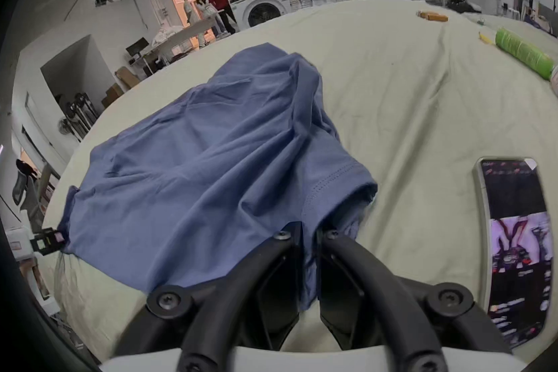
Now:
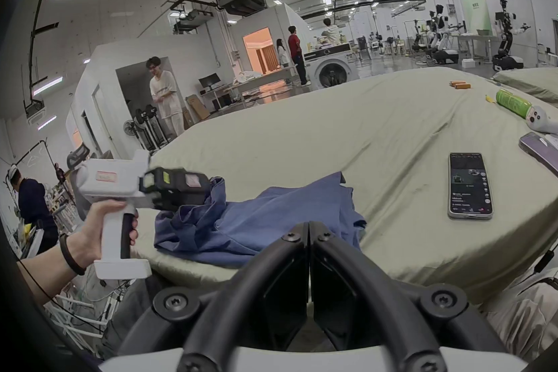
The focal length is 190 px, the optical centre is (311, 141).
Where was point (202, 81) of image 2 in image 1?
[130, 50]
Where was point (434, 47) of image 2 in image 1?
out of view
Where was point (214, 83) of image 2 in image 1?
[142, 48]
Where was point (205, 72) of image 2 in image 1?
[132, 39]
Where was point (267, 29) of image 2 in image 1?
out of view
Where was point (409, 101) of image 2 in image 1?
[362, 32]
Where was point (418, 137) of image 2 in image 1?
[396, 104]
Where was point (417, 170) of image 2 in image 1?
[408, 222]
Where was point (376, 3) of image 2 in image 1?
out of view
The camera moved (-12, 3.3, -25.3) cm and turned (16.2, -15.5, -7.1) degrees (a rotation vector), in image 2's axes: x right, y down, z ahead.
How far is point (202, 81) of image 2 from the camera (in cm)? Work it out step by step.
In image 1: (130, 50)
Lens distortion: too large to triangulate
Depth by eye ≈ 549.8 cm
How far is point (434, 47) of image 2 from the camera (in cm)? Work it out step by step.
In image 1: out of view, so can't triangulate
Depth by eye ≈ 413.1 cm
